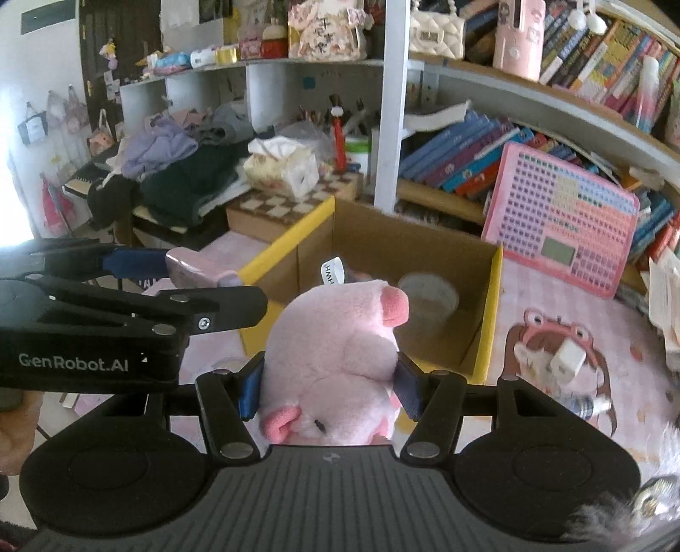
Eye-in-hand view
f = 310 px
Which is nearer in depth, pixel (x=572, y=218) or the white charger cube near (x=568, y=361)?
white charger cube near (x=568, y=361)
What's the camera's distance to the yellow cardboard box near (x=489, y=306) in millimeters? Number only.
285
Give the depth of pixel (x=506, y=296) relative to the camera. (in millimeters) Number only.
458
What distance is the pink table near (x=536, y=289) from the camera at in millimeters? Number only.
471
